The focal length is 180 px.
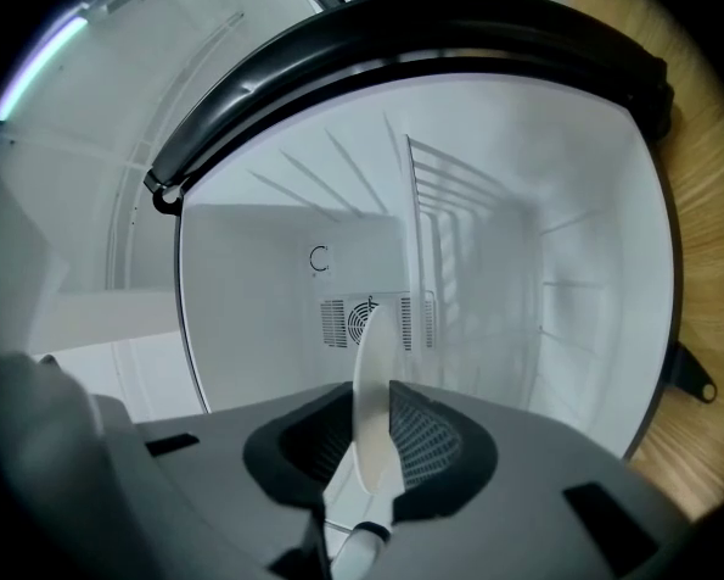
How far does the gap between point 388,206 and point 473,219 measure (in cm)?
12.7

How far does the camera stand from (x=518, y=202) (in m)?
0.187

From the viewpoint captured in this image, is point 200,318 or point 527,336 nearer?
point 200,318

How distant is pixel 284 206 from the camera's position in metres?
0.207

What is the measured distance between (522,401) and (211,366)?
0.455 meters

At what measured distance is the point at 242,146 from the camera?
0.359ft

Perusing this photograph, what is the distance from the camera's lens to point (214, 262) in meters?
0.189

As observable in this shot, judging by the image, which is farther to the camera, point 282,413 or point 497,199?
point 497,199

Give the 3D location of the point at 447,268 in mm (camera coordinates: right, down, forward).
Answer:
(126, -32, 256)

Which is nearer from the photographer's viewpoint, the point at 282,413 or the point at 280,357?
the point at 282,413

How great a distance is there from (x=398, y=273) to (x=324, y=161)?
18.5 cm

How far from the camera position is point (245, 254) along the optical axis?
227mm

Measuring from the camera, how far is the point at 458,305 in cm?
25.4

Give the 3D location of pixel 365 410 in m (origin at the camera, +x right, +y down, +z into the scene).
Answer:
(0.002, 0.068, 0.093)

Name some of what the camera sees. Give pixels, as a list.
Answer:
- plate (371, 351)

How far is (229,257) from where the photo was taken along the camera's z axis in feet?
0.675

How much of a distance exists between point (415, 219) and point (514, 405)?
1.115 ft

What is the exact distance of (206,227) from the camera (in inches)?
6.90
